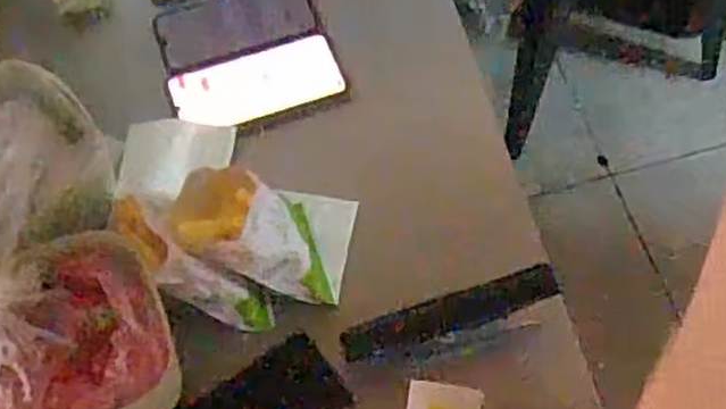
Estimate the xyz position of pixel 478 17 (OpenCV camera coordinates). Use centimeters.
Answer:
(10.7, -17.2, 82.5)

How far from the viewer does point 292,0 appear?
843 millimetres

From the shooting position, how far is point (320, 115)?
79.1 cm

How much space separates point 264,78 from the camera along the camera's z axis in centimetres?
78.9

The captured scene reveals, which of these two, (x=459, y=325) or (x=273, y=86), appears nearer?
(x=459, y=325)

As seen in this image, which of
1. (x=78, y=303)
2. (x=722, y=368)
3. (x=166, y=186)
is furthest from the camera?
(x=166, y=186)

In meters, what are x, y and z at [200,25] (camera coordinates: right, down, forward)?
(-0.156, -0.171, 0.847)

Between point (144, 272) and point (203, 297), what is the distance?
0.048 meters

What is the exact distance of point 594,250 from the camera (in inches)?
25.53

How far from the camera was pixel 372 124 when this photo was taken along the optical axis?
804mm

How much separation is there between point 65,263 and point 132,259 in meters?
0.047

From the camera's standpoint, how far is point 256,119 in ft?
2.554

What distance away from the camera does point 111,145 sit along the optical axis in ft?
2.456

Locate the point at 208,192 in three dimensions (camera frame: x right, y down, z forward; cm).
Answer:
(-11.2, -0.8, 63.4)

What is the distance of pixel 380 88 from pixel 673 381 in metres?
0.466

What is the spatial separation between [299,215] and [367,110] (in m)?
0.152

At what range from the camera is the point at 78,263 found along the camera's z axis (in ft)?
2.073

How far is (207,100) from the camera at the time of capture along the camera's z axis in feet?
2.537

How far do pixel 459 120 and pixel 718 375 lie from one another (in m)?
0.471

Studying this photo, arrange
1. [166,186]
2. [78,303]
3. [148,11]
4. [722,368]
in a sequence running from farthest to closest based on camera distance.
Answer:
[148,11] > [166,186] > [78,303] > [722,368]

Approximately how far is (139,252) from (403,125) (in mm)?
286

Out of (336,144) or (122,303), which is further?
(336,144)

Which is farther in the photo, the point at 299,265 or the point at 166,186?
the point at 166,186
